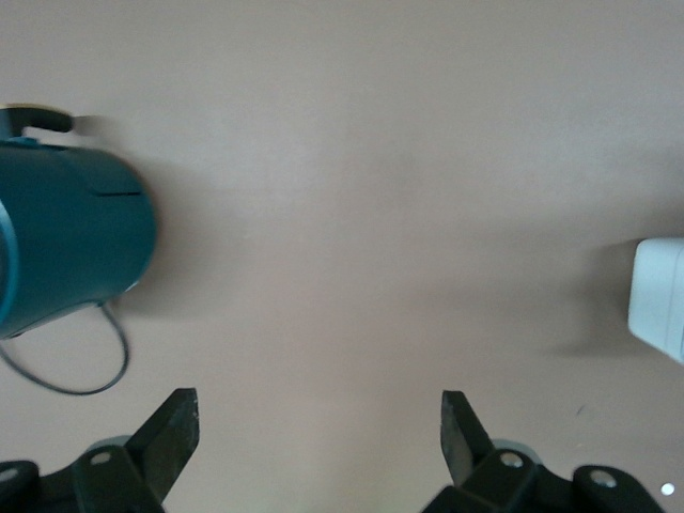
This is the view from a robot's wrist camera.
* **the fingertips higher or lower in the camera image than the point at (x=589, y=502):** higher
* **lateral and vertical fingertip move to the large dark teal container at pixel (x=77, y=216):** left by 29 centimeters, then up by 9 centimeters
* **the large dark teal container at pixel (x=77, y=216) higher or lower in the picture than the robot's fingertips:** higher
